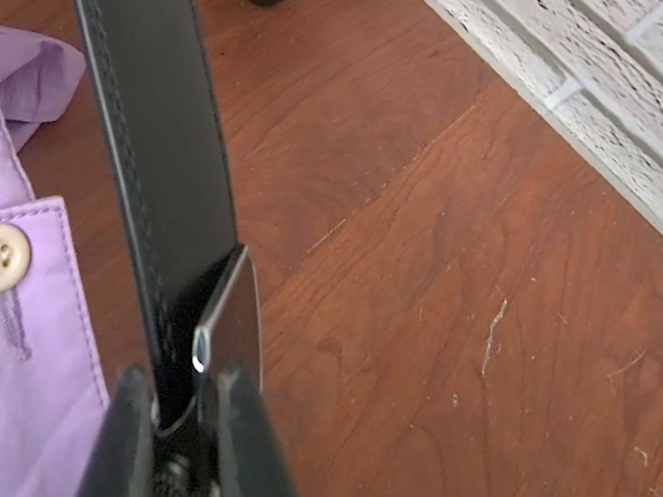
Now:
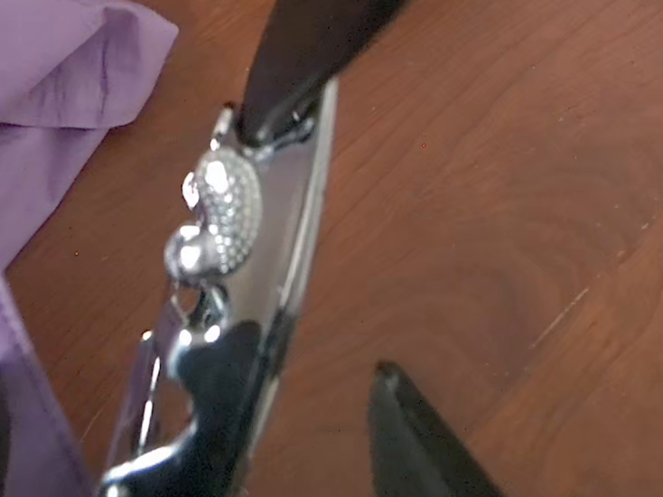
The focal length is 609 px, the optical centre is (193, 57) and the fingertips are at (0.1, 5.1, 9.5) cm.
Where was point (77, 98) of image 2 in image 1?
[19, 101]
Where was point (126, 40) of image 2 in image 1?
[55, 64]
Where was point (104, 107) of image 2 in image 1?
[37, 108]
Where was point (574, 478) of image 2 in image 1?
[329, 327]
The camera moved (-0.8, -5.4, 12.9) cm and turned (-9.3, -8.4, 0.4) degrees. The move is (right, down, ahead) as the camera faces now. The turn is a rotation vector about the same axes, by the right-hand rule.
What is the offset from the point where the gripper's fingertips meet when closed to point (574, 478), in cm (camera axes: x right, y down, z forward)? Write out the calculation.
Same point in image 1: (329, 327)
Lens distortion: small
Corrected for the turn = (329, 327) rotated by (9.3, 8.4, -0.4) degrees = (418, 223)
Parallax in y = 223 - 478 = -255 px
Pixels from centre = 223 - 57 = 166 px
Depth = (focal length * move down - pixels from centre * move ahead) / parallax = (609 * (-5.4) - 166 * 12.9) / (-255) = (-3288.6 - 2141.4) / (-255) = -5430 / (-255) = 21.3 cm
Right of the camera: about 13.4 cm
Down from the camera: about 13.8 cm
Offset = (right, down, depth) - fingertips = (13.4, 13.8, 21.3) - (0.1, 5.1, 9.5) = (13.3, 8.7, 11.8) cm
Between the fingers? no
